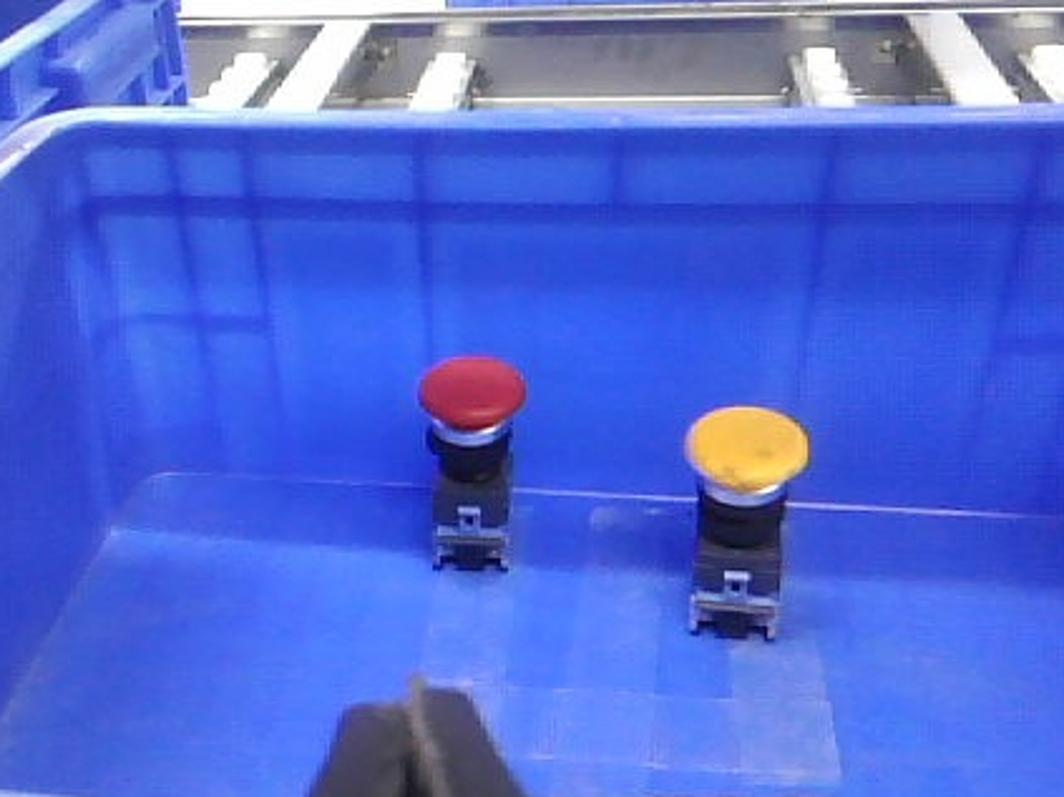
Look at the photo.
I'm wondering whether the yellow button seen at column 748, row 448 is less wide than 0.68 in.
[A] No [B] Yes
A
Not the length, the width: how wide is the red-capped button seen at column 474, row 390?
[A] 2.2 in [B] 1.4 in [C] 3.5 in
B
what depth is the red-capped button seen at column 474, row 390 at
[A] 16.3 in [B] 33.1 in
A
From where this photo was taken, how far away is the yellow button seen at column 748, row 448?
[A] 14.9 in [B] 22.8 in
A
